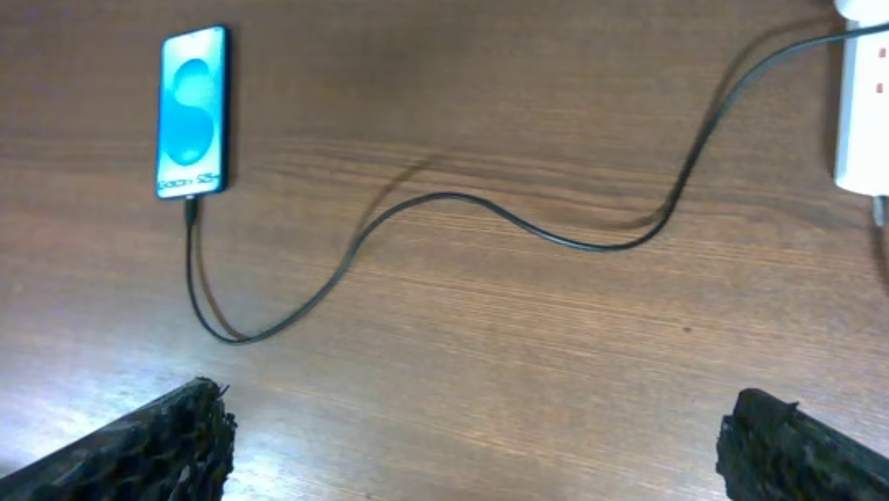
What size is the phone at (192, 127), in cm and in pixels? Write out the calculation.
True size ≈ 15.5 cm
Edge pixels: (190, 194), (196, 31)
Size in the image = √((196 − 190)² + (194 − 31)²) = 163 px
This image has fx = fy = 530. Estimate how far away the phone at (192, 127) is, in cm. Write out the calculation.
Depth = focal length × true size / size in the image = 530 × 15.5 / 163 = 50.4 cm
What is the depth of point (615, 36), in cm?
39.3
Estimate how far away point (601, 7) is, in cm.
39.9
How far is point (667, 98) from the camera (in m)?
0.38
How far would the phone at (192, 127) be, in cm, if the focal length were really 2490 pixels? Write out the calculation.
Depth = focal length × true size / size in the image = 2490 × 15.5 / 163 = 236.8 cm
